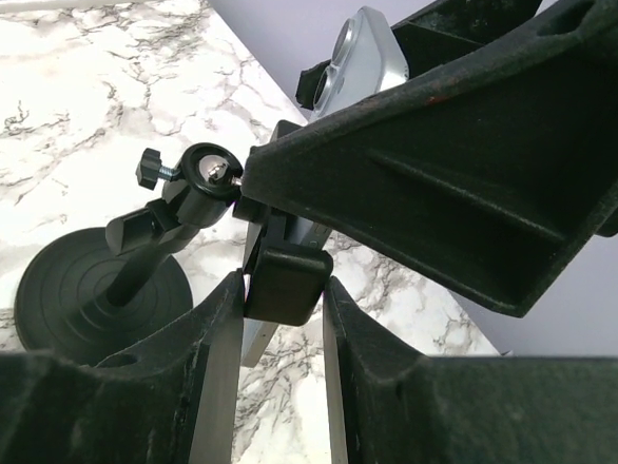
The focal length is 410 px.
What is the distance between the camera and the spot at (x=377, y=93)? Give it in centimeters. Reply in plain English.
Looking through the camera, the spot at (x=377, y=93) is about 9.8 centimetres away.
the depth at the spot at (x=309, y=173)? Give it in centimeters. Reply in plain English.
The spot at (x=309, y=173) sits 10.7 centimetres from the camera.
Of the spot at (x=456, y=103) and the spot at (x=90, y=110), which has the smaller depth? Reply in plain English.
Between the spot at (x=456, y=103) and the spot at (x=90, y=110), the one closer to the camera is the spot at (x=456, y=103).
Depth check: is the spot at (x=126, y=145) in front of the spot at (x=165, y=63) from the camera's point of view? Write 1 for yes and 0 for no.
1
